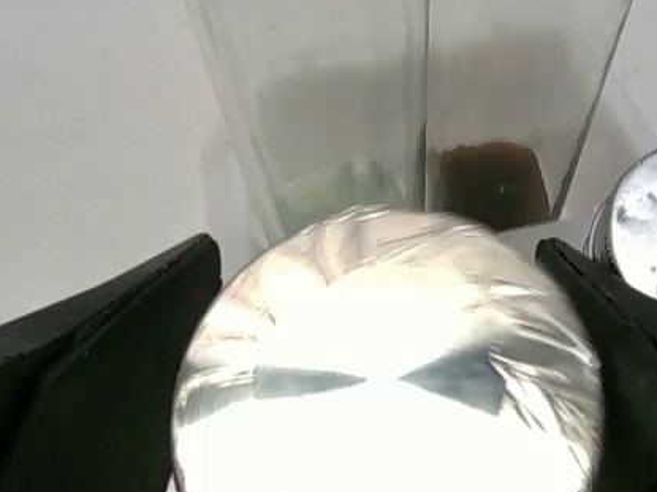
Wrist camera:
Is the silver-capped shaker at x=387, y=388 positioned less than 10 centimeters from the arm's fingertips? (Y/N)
Y
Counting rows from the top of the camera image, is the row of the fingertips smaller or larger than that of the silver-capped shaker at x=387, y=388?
smaller
